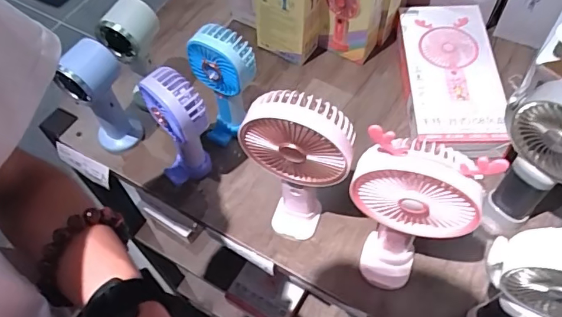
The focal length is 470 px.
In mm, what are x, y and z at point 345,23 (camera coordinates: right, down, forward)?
(90, -188, 657)

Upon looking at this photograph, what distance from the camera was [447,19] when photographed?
0.699 meters

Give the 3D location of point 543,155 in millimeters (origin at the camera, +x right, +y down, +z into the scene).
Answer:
(256, -3, 459)

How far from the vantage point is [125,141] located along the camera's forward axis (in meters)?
0.639

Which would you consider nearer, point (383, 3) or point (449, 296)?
point (449, 296)

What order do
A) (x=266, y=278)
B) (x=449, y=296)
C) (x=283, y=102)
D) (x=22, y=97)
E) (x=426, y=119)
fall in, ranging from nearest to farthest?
1. (x=22, y=97)
2. (x=283, y=102)
3. (x=449, y=296)
4. (x=426, y=119)
5. (x=266, y=278)

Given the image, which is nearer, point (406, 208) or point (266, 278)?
point (406, 208)

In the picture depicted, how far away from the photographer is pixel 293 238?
1.855ft

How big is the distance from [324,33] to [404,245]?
1.111 ft

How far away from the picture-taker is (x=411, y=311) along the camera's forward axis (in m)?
0.518

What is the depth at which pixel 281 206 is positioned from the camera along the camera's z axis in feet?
1.890

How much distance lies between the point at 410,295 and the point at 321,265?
0.104 metres

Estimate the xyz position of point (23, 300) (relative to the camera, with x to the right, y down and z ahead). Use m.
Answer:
(-0.166, 0.092, 0.304)

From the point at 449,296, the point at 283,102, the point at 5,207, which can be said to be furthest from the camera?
the point at 449,296

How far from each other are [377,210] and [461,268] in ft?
0.518

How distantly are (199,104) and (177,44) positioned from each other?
0.314m

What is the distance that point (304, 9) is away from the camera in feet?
2.039

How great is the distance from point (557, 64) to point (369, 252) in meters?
0.270

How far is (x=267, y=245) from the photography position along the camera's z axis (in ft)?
1.839

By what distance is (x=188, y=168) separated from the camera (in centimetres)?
60.9

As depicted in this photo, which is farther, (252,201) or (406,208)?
(252,201)

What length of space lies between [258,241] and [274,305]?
31.0 cm

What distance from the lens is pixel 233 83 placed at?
544 millimetres
